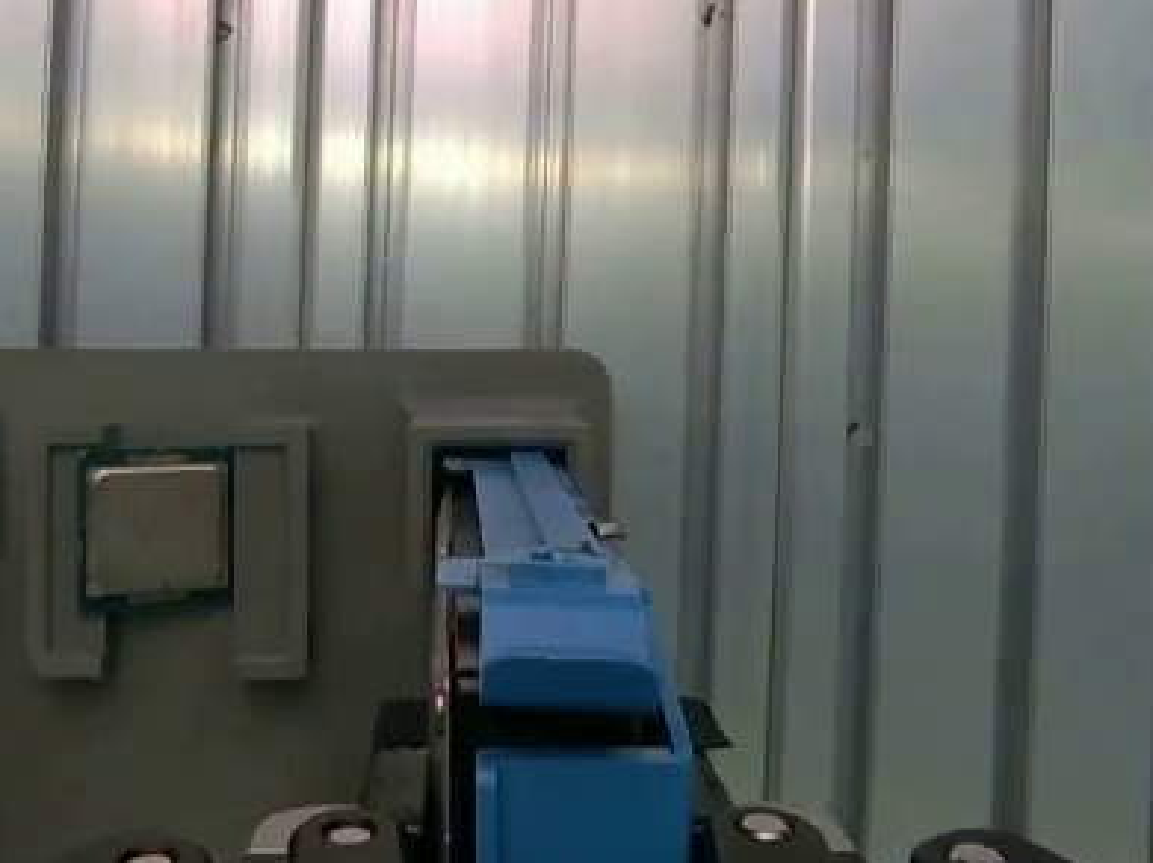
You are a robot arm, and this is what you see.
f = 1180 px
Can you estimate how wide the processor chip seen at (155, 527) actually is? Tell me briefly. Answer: The estimated width of the processor chip seen at (155, 527) is 3.2 cm.
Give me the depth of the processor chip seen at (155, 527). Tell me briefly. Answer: The distance between the lens and the processor chip seen at (155, 527) is 27.1 cm.
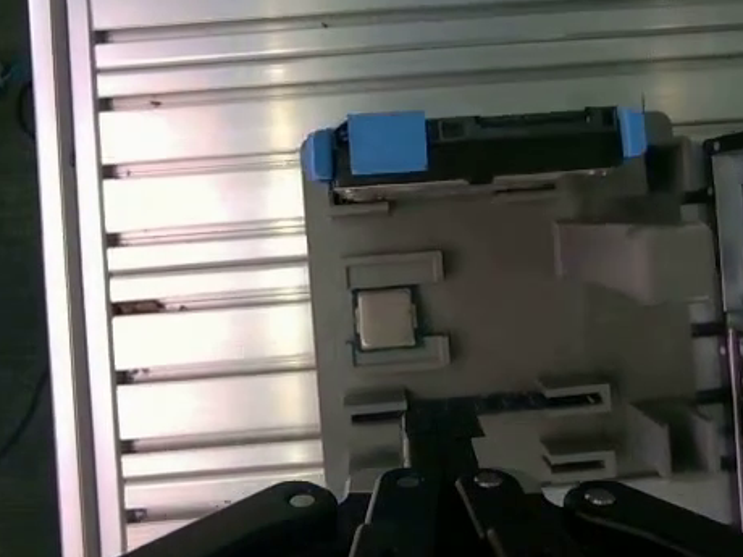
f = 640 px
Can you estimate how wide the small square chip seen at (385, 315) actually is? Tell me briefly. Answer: The estimated width of the small square chip seen at (385, 315) is 3.3 cm.
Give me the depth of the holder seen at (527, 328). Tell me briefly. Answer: The distance between the lens and the holder seen at (527, 328) is 36.7 cm.
